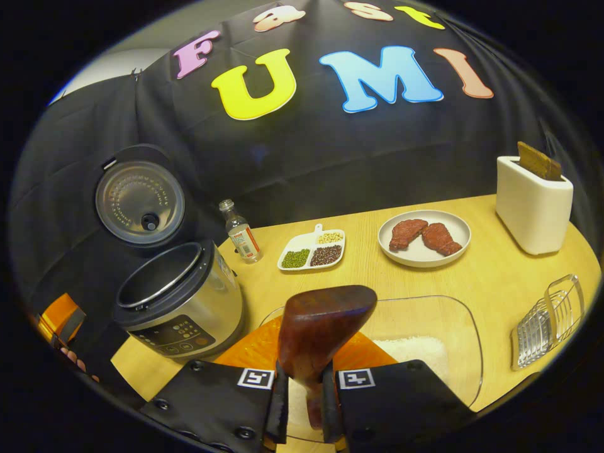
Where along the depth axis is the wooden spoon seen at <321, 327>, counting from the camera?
About 60 mm from the camera.

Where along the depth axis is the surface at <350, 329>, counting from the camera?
About 61 mm from the camera.

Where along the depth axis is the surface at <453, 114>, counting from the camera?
About 412 mm from the camera.

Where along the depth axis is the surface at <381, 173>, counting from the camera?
About 577 mm from the camera.

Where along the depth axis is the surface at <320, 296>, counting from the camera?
About 70 mm from the camera.

